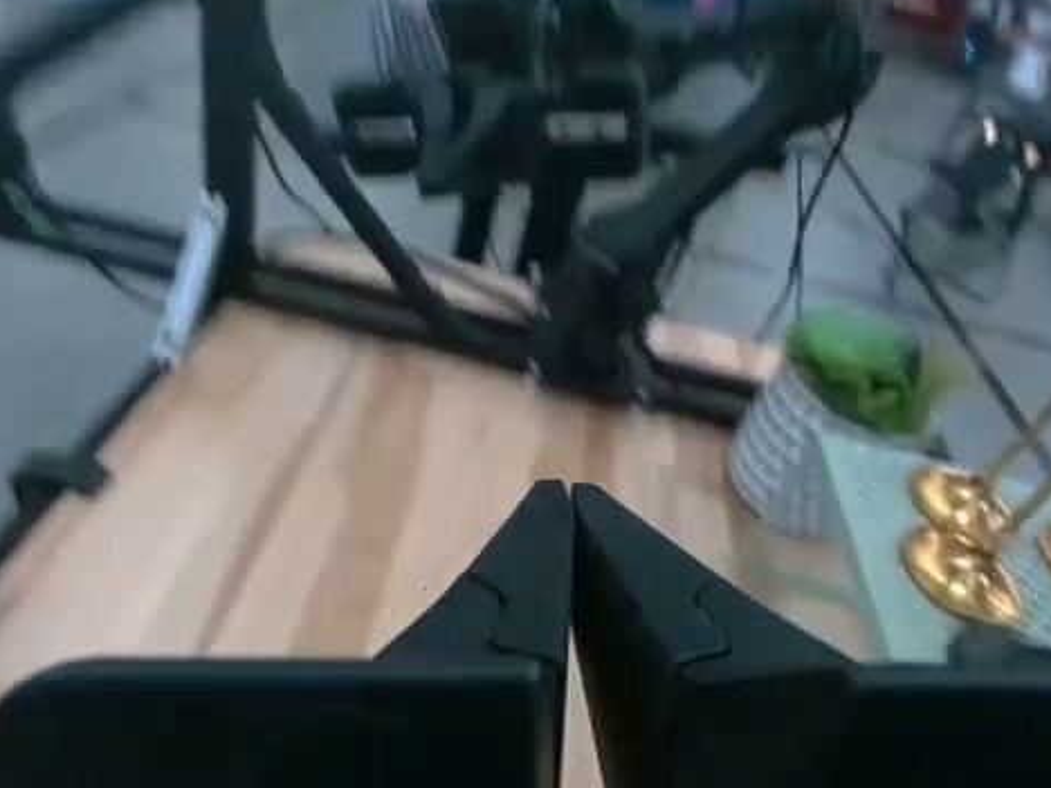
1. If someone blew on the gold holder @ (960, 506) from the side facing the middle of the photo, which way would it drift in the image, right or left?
Right
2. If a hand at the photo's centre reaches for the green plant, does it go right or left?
Right
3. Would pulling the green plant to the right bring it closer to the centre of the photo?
No
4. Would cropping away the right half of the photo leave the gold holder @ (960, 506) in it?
No
